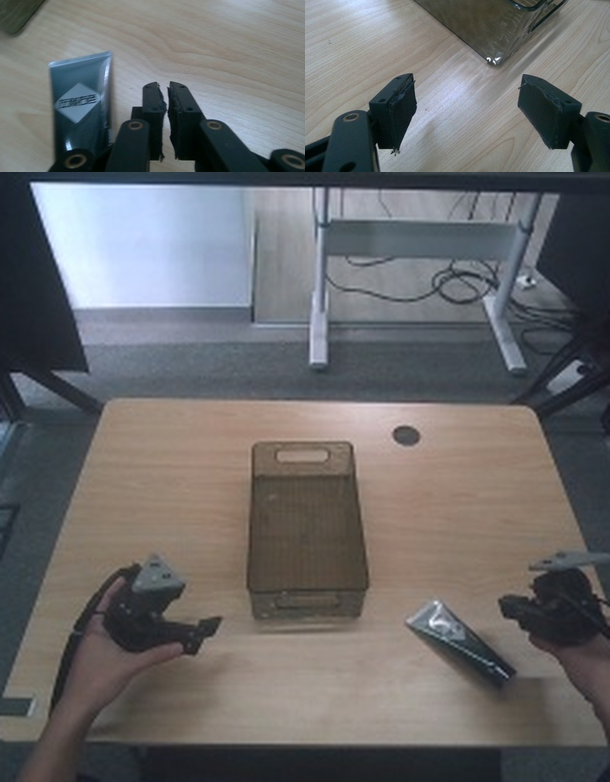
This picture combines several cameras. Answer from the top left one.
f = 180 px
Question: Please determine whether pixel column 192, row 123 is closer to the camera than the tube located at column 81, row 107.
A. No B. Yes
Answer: B

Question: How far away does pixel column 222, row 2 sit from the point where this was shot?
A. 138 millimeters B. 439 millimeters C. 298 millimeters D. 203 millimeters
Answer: D

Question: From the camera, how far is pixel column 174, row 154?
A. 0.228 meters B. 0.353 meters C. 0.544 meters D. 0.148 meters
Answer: D

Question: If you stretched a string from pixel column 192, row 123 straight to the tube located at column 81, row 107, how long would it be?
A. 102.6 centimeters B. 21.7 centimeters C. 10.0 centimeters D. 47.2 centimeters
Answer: C

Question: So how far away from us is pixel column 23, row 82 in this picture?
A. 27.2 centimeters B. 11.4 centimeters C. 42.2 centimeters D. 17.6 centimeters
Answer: D

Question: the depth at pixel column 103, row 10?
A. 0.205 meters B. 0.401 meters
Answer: A

